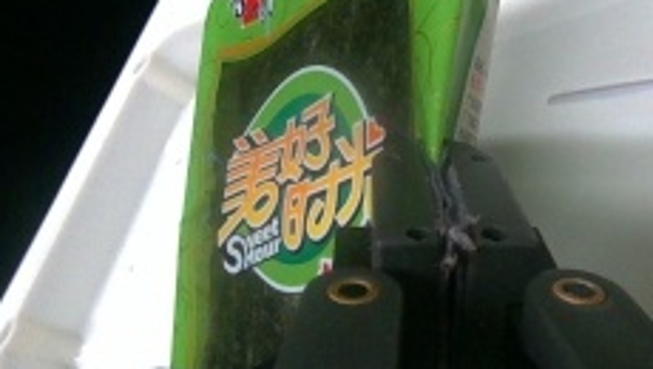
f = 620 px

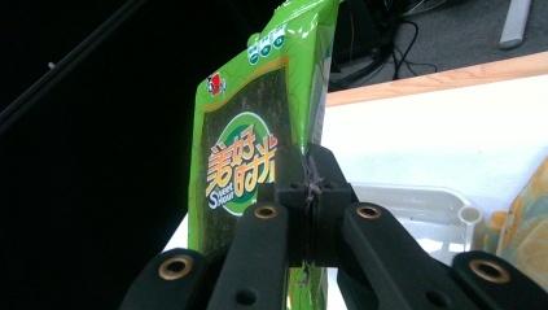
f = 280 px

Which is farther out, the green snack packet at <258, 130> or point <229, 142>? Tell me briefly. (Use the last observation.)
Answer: My answer is point <229, 142>.
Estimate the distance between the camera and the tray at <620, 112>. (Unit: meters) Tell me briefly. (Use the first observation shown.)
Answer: I'd estimate 0.164m.
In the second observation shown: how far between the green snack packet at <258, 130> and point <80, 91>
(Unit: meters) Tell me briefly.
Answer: About 1.084m.
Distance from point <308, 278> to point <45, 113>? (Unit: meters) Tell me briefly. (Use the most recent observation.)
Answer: About 1.131m apart.
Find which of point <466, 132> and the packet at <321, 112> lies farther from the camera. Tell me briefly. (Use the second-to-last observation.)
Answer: It's the packet at <321, 112>.
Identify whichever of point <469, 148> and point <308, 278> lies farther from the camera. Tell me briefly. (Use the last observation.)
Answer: Point <469, 148>, it's more distant.
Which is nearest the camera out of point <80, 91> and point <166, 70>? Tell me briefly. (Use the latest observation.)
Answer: Should be point <80, 91>.
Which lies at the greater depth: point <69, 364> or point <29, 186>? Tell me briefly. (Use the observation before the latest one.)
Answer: Point <29, 186> is further away.
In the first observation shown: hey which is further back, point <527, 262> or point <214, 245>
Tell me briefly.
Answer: Probably point <214, 245>.
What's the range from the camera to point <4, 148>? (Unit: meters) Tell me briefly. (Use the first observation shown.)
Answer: Roughly 1.041m.
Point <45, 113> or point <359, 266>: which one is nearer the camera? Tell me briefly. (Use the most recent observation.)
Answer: That would be point <359, 266>.
